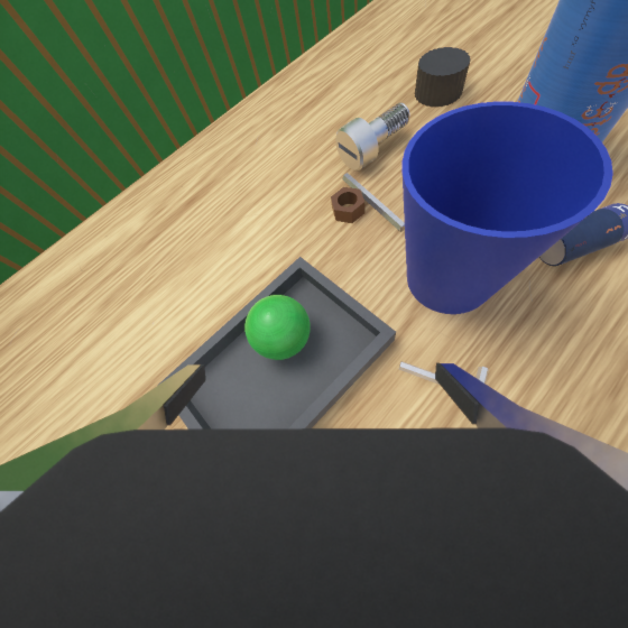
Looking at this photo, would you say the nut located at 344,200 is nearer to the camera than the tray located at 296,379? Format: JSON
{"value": false}
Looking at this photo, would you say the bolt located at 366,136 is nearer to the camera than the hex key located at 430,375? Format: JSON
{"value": false}
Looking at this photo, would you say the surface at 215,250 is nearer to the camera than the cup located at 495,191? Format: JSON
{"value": false}
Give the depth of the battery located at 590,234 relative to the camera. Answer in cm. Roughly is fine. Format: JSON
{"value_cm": 20}
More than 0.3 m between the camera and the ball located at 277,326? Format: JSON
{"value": false}
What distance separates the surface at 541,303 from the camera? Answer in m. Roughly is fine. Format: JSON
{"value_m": 0.21}
